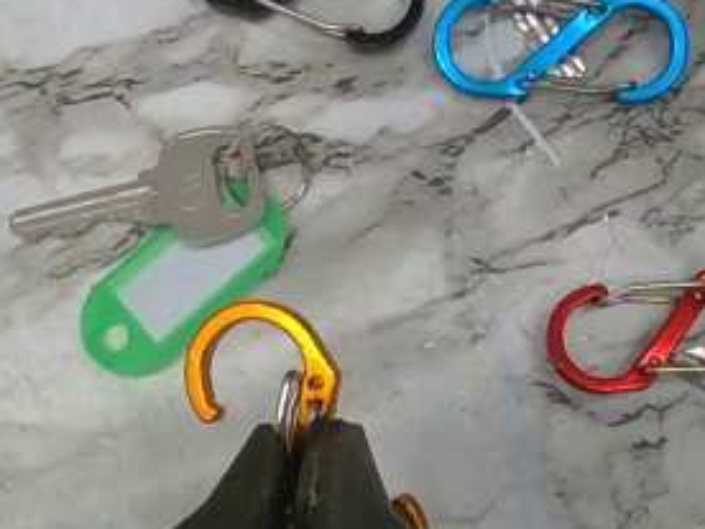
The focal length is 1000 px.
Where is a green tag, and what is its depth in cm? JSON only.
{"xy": [169, 284], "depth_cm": 20.3}
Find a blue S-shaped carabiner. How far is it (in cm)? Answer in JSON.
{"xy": [578, 16], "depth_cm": 20.2}
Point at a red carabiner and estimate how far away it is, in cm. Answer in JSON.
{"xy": [690, 295], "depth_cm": 19.9}
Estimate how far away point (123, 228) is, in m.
0.21
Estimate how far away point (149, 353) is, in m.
0.20
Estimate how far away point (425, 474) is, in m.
0.20
